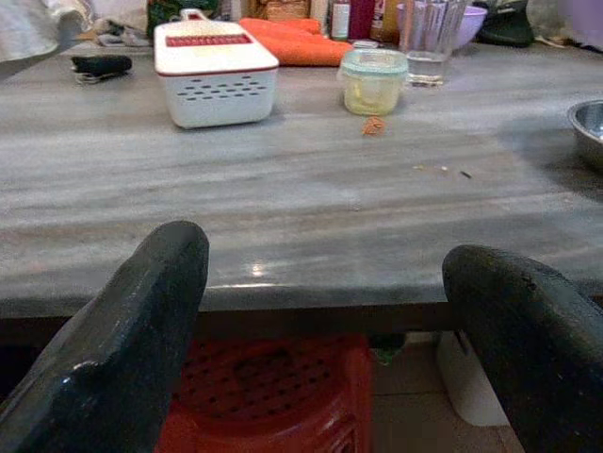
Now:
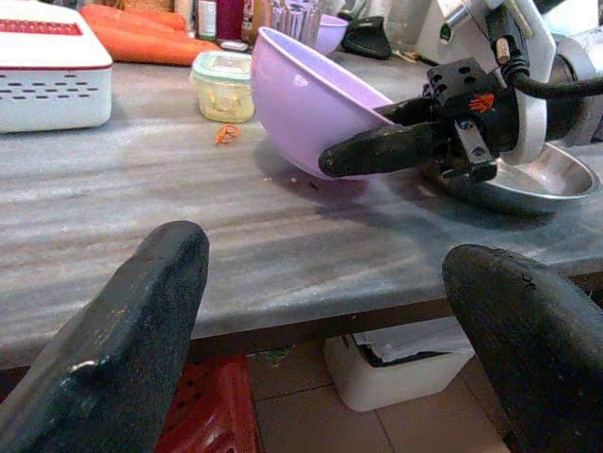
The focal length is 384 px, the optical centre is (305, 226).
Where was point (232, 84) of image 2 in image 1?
[377, 78]
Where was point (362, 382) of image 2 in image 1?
[477, 393]
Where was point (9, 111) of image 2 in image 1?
[198, 110]
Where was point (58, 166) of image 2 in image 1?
[235, 154]
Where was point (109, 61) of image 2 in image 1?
[276, 63]
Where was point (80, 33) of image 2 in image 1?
[250, 41]
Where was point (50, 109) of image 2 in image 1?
[226, 107]
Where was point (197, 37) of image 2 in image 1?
[331, 39]
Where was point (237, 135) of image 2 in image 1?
[383, 126]
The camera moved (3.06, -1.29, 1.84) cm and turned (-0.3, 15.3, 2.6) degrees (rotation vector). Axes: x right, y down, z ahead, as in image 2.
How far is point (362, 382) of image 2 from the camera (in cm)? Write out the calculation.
Same point in image 1: (477, 393)
Lens distortion: small
Without the rotation = (477, 393) rotated by (0.3, -15.3, -2.6) degrees = (371, 373)
Parallax in x = 371 − 362 = 9 px, too small to triangulate
Depth ≈ 78.2 cm
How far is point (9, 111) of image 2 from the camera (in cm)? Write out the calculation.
Same point in image 1: (198, 110)
Lens distortion: small
Without the rotation = (198, 110) rotated by (0.3, -15.3, -2.6) degrees = (69, 101)
Parallax in x = 69 − 9 = 60 px
Pixels from centre = 69 − 305 = -236 px
Depth = (focal length × move right − pixels from centre × move ahead) ÷ parallax = (384 × 3.06 − (-236) × 1.84) ÷ 60 = (1175.04 − (-434.24)) ÷ 60 = 1609.28 ÷ 60 = 26.8 cm
